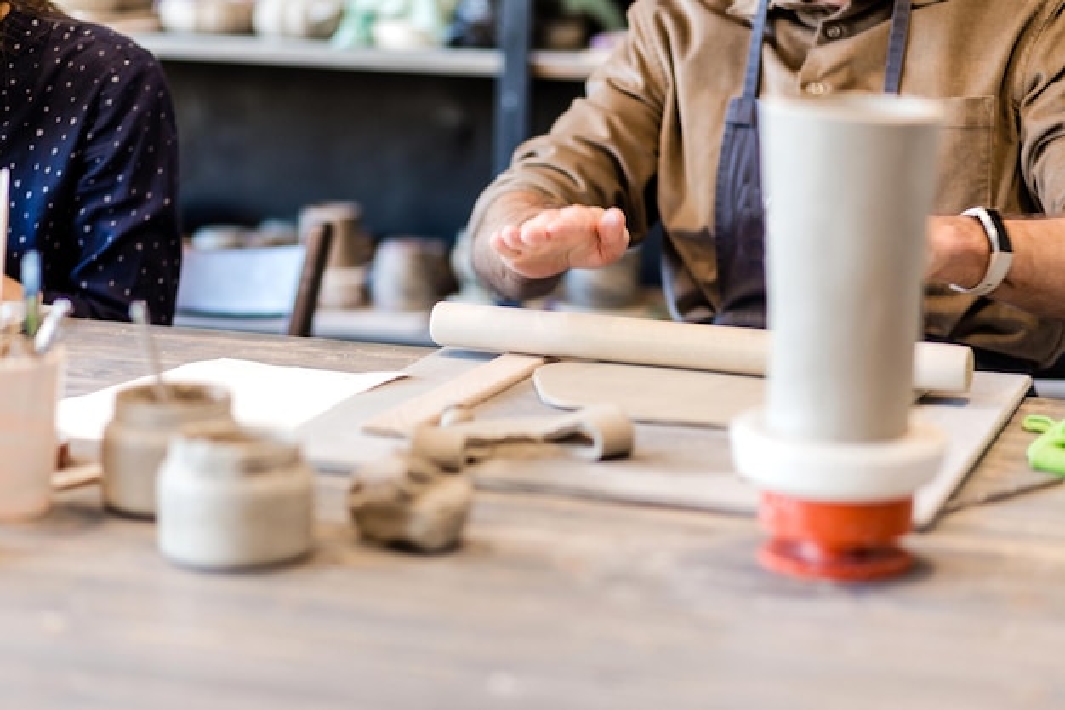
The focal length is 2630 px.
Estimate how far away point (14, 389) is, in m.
1.70
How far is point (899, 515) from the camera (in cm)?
164.6
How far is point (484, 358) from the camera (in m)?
2.22
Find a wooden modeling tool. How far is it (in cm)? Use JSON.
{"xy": [455, 394], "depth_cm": 203.5}
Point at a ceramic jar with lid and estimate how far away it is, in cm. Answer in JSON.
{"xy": [233, 499], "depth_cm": 162.1}
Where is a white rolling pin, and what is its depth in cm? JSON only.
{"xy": [654, 343], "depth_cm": 215.8}
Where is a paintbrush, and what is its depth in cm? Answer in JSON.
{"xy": [148, 348], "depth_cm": 173.6}
